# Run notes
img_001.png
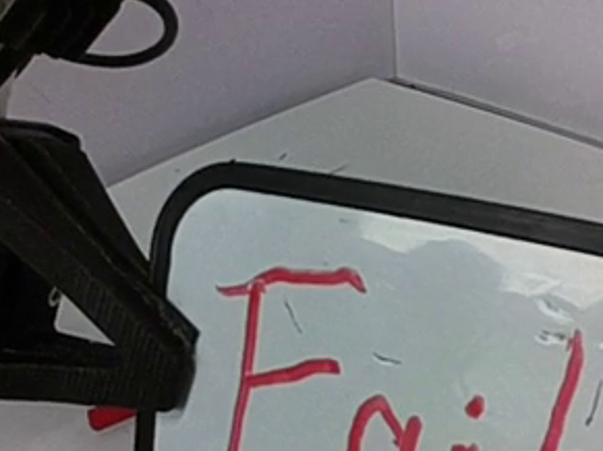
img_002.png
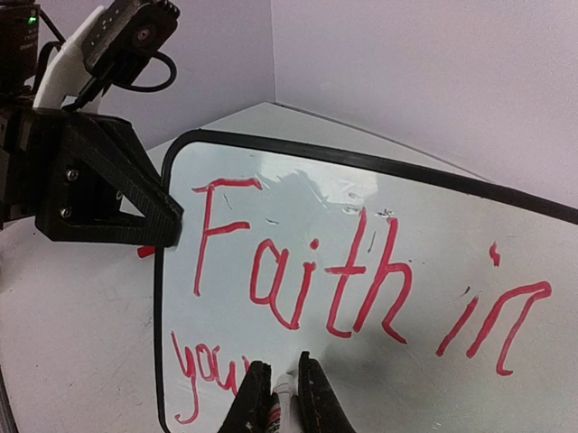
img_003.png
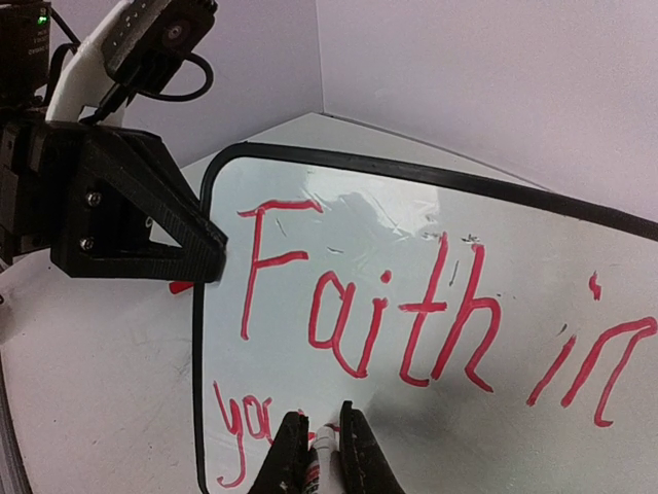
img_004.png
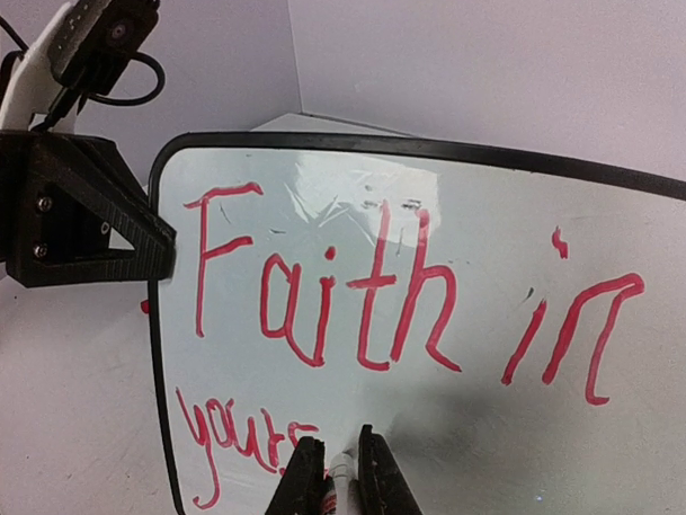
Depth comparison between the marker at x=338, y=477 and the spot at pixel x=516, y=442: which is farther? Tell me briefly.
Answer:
The spot at pixel x=516, y=442, I'd say.
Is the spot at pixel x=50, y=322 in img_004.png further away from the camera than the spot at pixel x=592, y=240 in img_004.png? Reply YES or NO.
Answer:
YES.
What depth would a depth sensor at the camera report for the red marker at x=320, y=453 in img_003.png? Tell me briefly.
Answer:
Estimated at 8.5 cm.
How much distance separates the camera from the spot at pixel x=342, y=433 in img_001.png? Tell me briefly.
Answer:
It's roughly 13.5 cm from the lens.
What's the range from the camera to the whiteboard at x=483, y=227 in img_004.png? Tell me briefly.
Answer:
10.2 cm or so.
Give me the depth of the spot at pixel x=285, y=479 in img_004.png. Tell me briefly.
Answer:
7.1 cm, roughly.
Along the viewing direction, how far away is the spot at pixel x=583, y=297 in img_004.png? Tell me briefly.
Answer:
The camera is 9.5 cm from the spot at pixel x=583, y=297 in img_004.png.
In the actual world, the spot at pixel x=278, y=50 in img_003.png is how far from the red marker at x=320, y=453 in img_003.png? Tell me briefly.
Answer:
I get 70.0 cm.
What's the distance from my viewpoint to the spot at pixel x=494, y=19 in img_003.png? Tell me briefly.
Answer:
40.7 cm or so.
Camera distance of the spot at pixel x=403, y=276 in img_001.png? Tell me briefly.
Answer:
Roughly 12.9 cm.
